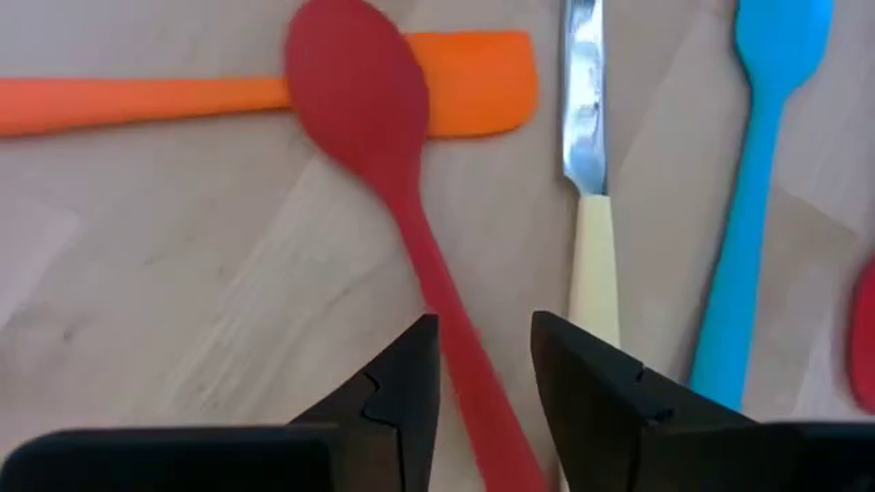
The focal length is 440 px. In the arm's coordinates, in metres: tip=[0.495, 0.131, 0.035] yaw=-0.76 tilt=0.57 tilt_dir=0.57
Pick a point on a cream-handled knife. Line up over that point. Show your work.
Cream-handled knife: pixel (591, 260)
Going straight down, the gripper lands at: (458, 330)
Gap right in the image ≈ 0.044 m
Gap up in the image ≈ 0.023 m
Image right, in the arm's axes = (cos(yaw), sin(yaw)) = (cos(-0.76), sin(-0.76)) = (0.725, -0.689)
Image up, in the arm's axes = (-sin(yaw), cos(yaw)) = (0.689, 0.725)
Move = gap right · image right + gap up · image up = 0.044 · (0.725, -0.689) + 0.023 · (0.689, 0.725) = (0.048, -0.014) m
New position = tip + move = (0.495, 0.131) + (0.048, -0.014) = (0.543, 0.117) m
Length of the move = √(0.048² + (-0.014)²) = 0.050 m
Lined up to begin with (within 0.02 m)? 0.050 ≥ 0.02, so no
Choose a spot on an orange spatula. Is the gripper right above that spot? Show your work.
Orange spatula: pixel (465, 85)
Going straight down, the gripper lands at: (458, 330)
Gap right in the image ≈ 0.003 m
Gap up in the image ≈ 0.084 m
Image right, in the arm's axes = (cos(yaw), sin(yaw)) = (cos(-0.76), sin(-0.76)) = (0.725, -0.689)
Image up, in the arm's axes = (-sin(yaw), cos(yaw)) = (0.689, 0.725)
Move = gap right · image right + gap up · image up = 0.003 · (0.725, -0.689) + 0.084 · (0.689, 0.725) = (0.060, 0.059) m
New position = tip + move = (0.495, 0.131) + (0.060, 0.059) = (0.555, 0.190) m
Length of the move = √(0.060² + 0.059²) = 0.084 m
Lined up (within 0.02 m)? 0.084 ≥ 0.02, so no
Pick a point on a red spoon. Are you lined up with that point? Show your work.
Red spoon: pixel (362, 96)
Going straight down, the gripper lands at: (458, 330)
Gap right in the image ≈ -0.032 m
Gap up in the image ≈ 0.074 m
Image right, in the arm's axes = (cos(yaw), sin(yaw)) = (cos(-0.76), sin(-0.76)) = (0.725, -0.689)
Image up, in the arm's axes = (-sin(yaw), cos(yaw)) = (0.689, 0.725)
Move = gap right · image right + gap up · image up = -0.032 · (0.725, -0.689) + 0.074 · (0.689, 0.725) = (0.028, 0.076) m
New position = tip + move = (0.495, 0.131) + (0.028, 0.076) = (0.523, 0.207) m
Length of the move = √(0.028² + 0.076²) = 0.081 m
Lined up (within 0.02 m)? 0.081 ≥ 0.02, so no
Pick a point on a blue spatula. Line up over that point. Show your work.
Blue spatula: pixel (752, 205)
Going straight down, the gripper lands at: (458, 330)
Gap right in the image ≈ 0.108 m
Gap up in the image ≈ 0.045 m
Image right, in the arm's axes = (cos(yaw), sin(yaw)) = (cos(-0.76), sin(-0.76)) = (0.725, -0.689)
Image up, in the arm's axes = (-sin(yaw), cos(yaw)) = (0.689, 0.725)
Move = gap right · image right + gap up · image up = 0.108 · (0.725, -0.689) + 0.045 · (0.689, 0.725) = (0.109, -0.042) m
New position = tip + move = (0.495, 0.131) + (0.109, -0.042) = (0.604, 0.089) m
Length of the move = √(0.109² + (-0.042)²) = 0.117 m
Lined up to begin with (within 0.02 m)? 0.117 ≥ 0.02, so no
